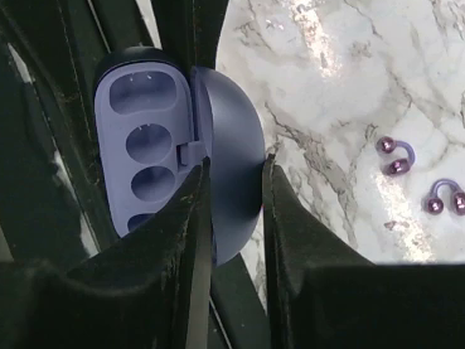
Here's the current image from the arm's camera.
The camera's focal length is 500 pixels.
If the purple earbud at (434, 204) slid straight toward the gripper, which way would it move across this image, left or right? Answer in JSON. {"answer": "left"}
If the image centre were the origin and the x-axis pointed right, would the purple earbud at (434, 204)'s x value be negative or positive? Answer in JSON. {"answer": "positive"}
